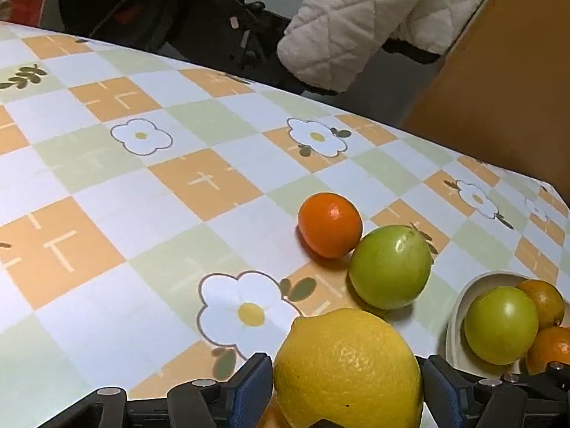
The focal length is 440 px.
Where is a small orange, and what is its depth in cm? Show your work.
Pixel: (328, 218)
Edges: (309, 198), (349, 250)
Size in the image = √((349 − 309)² + (250 − 198)²) = 66 px
Physical size ≈ 3.9 cm
Distance = focal length × physical size ÷ size in the image = 440 × 3.9 ÷ 66 = 26.0 cm
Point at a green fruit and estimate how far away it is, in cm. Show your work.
Pixel: (392, 263)
Edges: (390, 225), (390, 309)
Size in the image = 309 − 225 = 84 px
Physical size ≈ 4.6 cm
Distance = focal length × physical size ÷ size in the image = 440 × 4.6 ÷ 84 = 24.1 cm
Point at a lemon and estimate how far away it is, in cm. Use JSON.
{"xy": [344, 367], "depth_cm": 14.0}
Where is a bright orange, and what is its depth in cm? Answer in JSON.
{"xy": [556, 344], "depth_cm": 24.6}
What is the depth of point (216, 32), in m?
0.900
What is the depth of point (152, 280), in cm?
19.3
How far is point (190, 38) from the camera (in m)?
0.946
